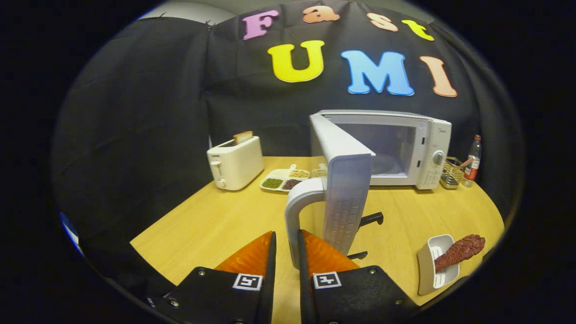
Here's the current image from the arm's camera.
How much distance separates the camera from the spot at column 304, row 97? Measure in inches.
30.3 in
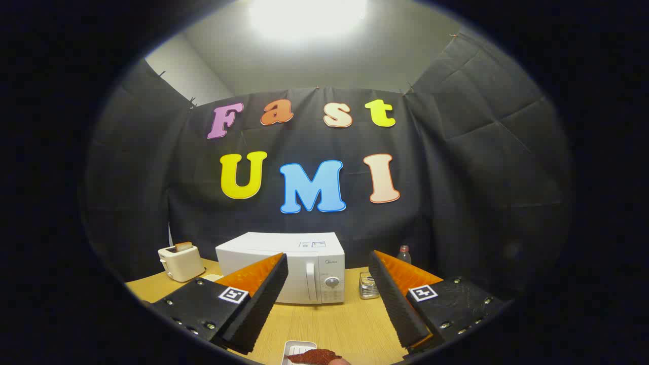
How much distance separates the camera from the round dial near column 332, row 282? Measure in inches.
15.8 in
